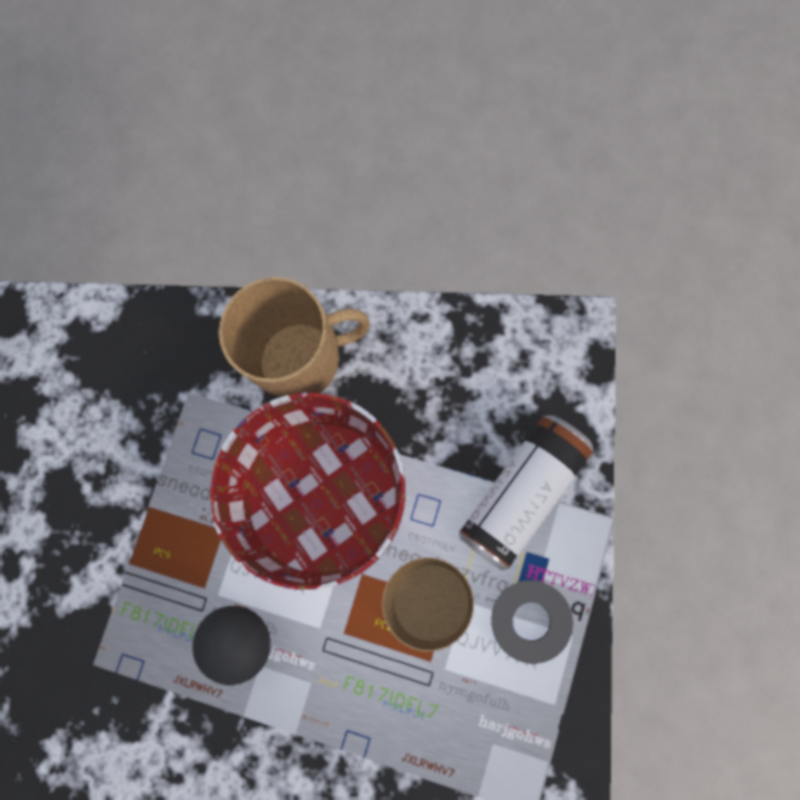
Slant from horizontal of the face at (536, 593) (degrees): 0
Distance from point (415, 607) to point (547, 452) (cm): 18.2
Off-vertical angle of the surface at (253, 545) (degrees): 14
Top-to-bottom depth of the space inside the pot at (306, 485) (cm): 7.4
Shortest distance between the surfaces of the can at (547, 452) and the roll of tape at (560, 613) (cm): 1.4
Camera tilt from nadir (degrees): 12
